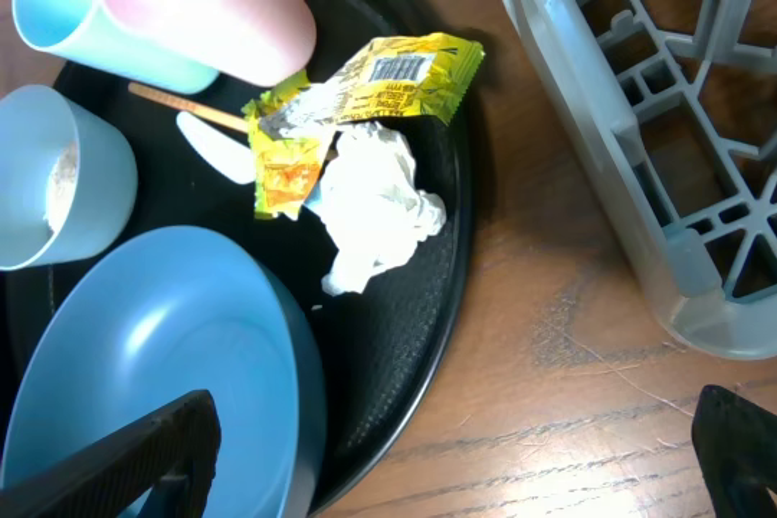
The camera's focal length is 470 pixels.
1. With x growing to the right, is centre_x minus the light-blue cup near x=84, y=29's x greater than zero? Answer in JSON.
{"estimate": "yes"}
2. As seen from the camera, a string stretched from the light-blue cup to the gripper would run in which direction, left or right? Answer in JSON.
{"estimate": "right"}
